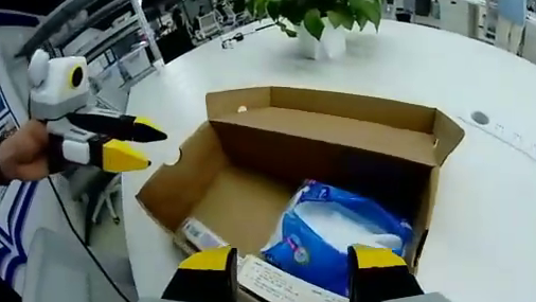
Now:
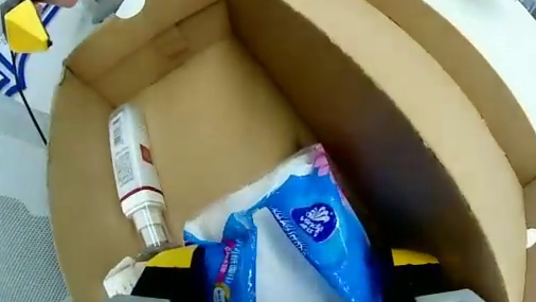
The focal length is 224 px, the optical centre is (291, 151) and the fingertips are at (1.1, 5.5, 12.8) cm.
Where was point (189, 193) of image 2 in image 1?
[252, 243]
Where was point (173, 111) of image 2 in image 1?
[219, 212]
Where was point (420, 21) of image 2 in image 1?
[321, 103]
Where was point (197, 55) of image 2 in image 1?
[216, 179]
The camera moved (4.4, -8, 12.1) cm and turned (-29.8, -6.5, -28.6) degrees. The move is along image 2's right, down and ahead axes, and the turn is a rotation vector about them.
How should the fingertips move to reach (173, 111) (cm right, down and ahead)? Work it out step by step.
Same point in image 1: (219, 212)
Lens distortion: too large to triangulate
Estimated depth ≈ 17.1 cm
Right of the camera ≈ -10.1 cm
Down from the camera ≈ -3.4 cm
From the fingertips = (right, down, depth) - fingertips = (-10.1, -3.4, 17.1) - (1.1, 5.5, 12.8) = (-11.2, -8.9, 4.3) cm
Between the fingers? no
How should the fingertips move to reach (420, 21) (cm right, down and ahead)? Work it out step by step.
Same point in image 1: (321, 103)
Lens distortion: too large to triangulate
Estimated depth ≈ 15.6 cm
Right of the camera ≈ 11.9 cm
Down from the camera ≈ -12.0 cm
From the fingertips = (right, down, depth) - fingertips = (11.9, -12.0, 15.6) - (1.1, 5.5, 12.8) = (10.8, -17.5, 2.8) cm
Between the fingers? no
